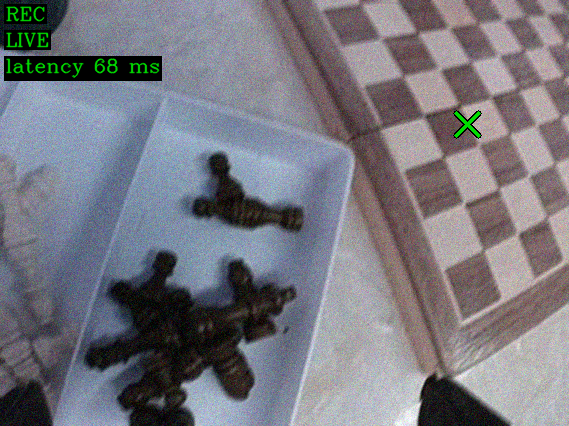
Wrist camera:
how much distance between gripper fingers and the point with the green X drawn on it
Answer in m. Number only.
0.248
